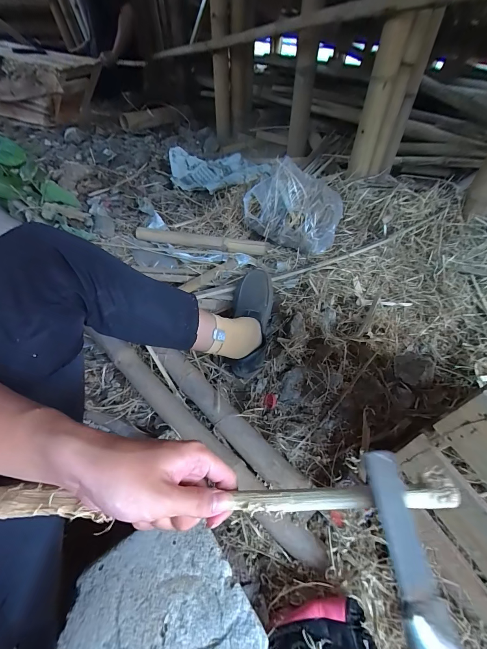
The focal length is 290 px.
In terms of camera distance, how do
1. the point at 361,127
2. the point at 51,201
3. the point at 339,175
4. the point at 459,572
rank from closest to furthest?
the point at 459,572 → the point at 51,201 → the point at 361,127 → the point at 339,175

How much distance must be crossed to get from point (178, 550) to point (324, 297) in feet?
2.138

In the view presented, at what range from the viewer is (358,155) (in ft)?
3.885

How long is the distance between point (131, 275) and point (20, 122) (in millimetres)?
1793

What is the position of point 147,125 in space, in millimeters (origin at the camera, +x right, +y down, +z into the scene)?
(-586, -1217, 1746)

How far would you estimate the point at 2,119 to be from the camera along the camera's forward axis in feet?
5.092

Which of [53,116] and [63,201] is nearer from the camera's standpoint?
[63,201]

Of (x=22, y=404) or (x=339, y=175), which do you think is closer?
(x=22, y=404)

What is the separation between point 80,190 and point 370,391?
1325 mm

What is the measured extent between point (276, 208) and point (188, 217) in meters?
0.360

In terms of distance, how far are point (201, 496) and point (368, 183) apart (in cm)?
122.2

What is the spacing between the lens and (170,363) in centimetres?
62.4

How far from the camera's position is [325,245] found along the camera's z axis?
90.8cm

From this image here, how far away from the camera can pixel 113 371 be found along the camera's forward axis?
645 millimetres

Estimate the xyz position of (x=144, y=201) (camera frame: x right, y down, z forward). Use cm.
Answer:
(-39.2, -48.7, 112.8)

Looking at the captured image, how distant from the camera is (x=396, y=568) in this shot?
0.652ft

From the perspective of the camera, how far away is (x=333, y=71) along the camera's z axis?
1848mm

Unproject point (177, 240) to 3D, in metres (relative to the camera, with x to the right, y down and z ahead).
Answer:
(-0.222, -0.285, 0.963)

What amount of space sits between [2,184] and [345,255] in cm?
107.1

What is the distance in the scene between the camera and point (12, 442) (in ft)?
0.731

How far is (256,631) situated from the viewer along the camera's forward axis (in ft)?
1.092

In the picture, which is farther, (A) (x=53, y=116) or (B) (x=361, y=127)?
(A) (x=53, y=116)

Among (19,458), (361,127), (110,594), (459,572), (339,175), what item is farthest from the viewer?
(339,175)
